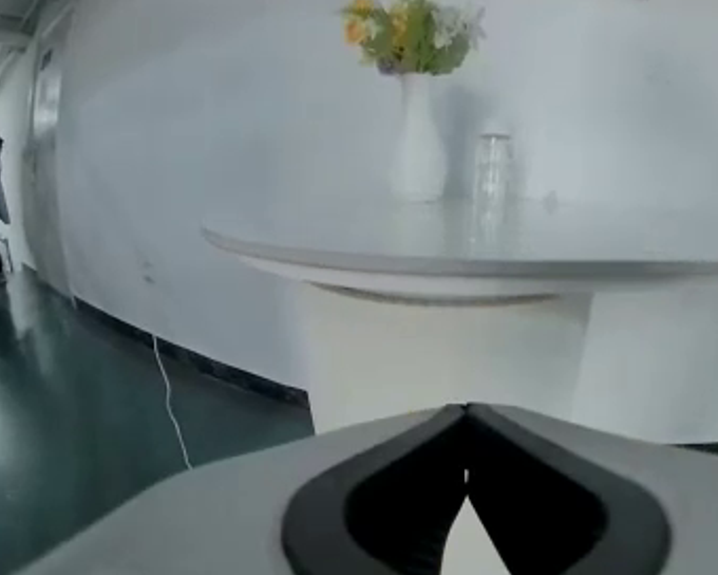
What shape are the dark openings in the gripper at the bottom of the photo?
Together they form a rounded, pointed arch that comes to a tip at the top.

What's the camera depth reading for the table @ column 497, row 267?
154 millimeters

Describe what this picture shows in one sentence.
A gripper's fingers are in front of a pale table against a wall, with a vase of flowers and a clear container standing on it.

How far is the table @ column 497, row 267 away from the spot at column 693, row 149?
760 millimeters

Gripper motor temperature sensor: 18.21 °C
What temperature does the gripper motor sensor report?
18.21 °C

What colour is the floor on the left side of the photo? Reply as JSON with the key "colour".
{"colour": "dark green"}

